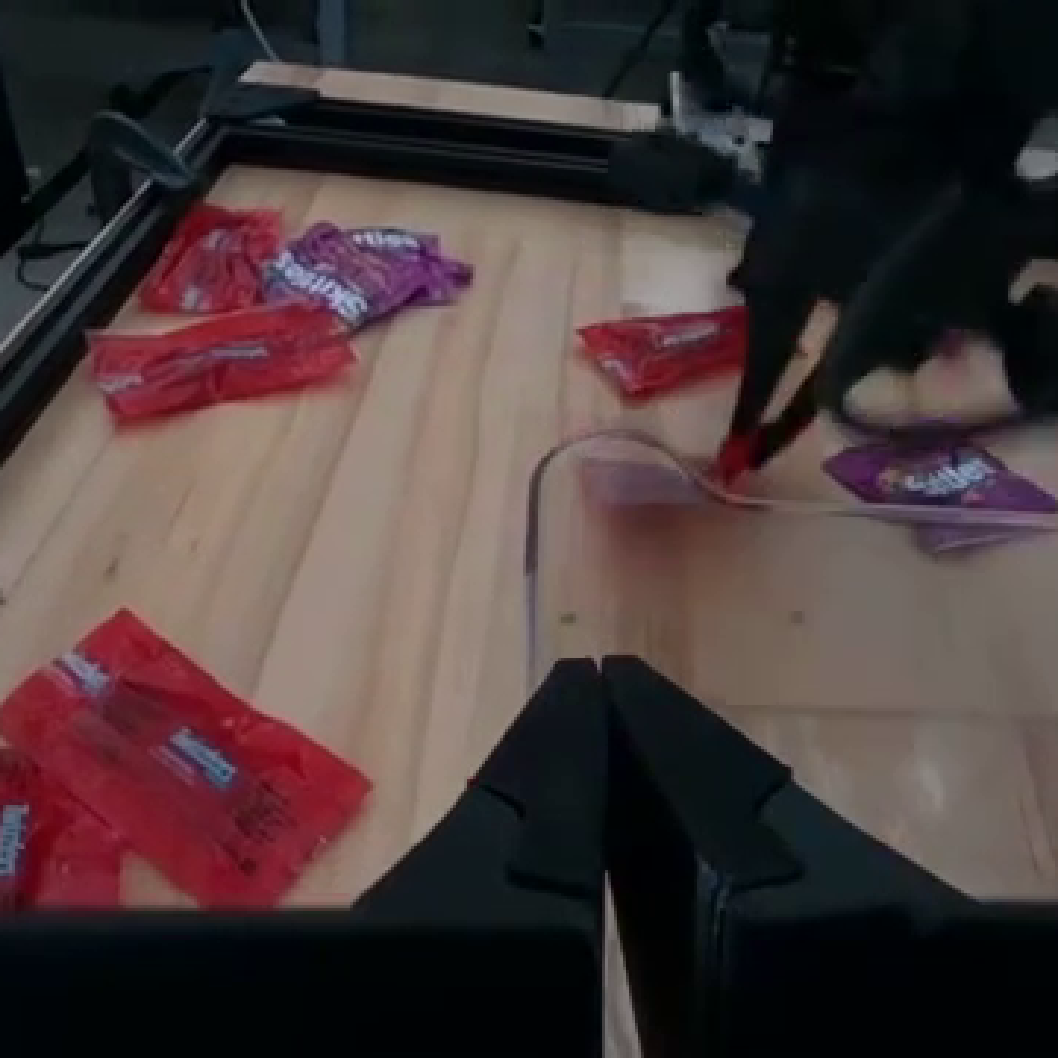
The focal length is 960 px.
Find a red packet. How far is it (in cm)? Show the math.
Pixel: (218, 792)
Edge pixels: (119, 832), (233, 695)
Span in pixels = √((233 - 119)² + (832 - 695)²) = 178 px
Actual span ≈ 5.3 cm
Depth = focal length × actual span / span in pixels = 960 × 5.3 / 178 = 28.6 cm
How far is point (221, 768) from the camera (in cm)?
28.0
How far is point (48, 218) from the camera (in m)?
2.216
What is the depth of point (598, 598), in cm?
35.1
